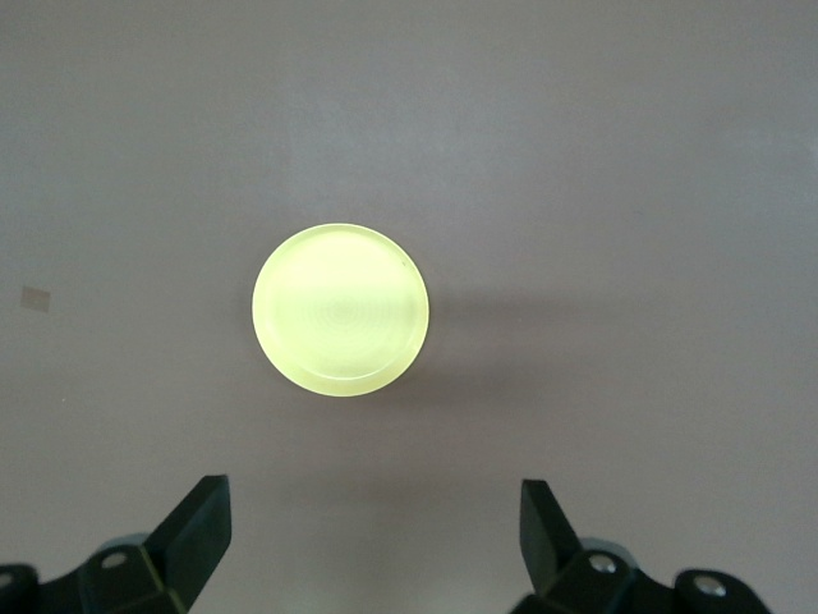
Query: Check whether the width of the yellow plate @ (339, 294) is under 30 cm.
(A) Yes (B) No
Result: A
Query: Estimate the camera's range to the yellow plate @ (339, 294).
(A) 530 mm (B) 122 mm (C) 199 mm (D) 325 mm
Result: A
